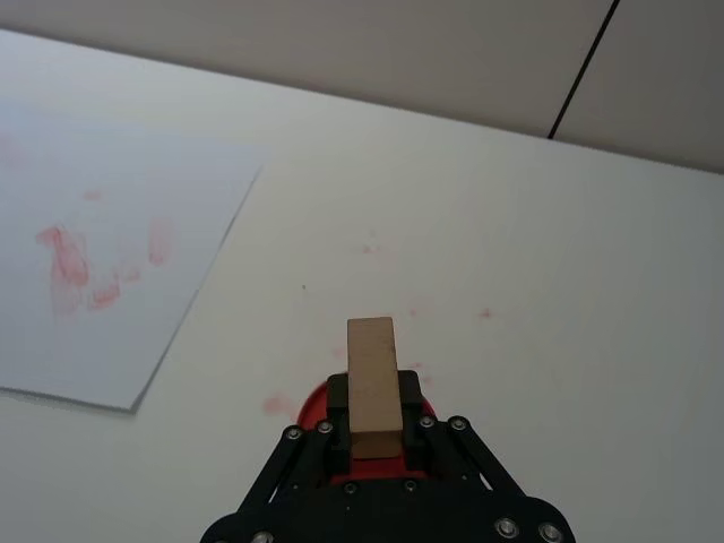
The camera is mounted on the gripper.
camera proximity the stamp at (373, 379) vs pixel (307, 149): stamp at (373, 379)
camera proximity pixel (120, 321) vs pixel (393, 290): pixel (120, 321)
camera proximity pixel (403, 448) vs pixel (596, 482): pixel (403, 448)
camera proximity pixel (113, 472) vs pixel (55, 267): pixel (113, 472)
